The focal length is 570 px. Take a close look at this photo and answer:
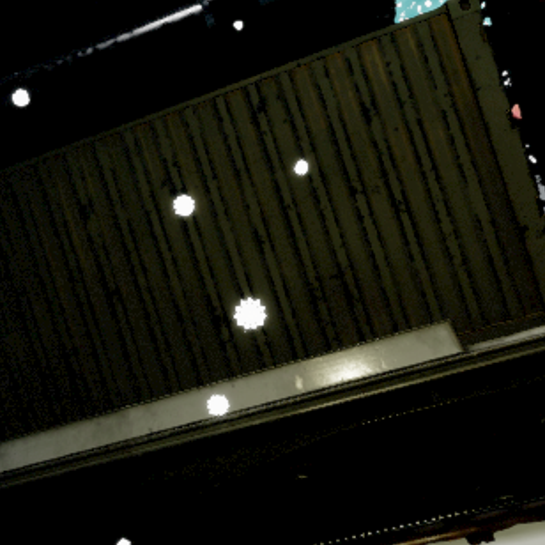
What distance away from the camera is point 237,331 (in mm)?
4950

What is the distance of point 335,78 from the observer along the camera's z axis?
4.81m

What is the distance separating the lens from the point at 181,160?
15.8 feet

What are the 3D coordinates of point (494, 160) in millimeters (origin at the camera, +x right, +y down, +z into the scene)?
(1694, -899, 4874)

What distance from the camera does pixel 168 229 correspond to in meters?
4.87

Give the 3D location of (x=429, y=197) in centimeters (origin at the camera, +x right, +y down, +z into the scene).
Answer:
(121, -62, 488)

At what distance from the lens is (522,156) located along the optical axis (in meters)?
4.81

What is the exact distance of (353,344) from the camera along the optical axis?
4.98 m

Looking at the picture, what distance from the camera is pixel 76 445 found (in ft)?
15.8

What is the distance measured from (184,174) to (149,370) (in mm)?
1765

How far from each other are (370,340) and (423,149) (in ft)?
5.24

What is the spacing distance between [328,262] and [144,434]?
84.1 inches

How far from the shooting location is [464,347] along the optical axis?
16.2 ft

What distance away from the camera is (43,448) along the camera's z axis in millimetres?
4827

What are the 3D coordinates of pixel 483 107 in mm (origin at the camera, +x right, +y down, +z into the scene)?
(1591, -1299, 4777)

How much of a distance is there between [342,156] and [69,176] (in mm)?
2347

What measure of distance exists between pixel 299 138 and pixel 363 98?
591 mm

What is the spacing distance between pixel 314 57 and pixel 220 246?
174cm
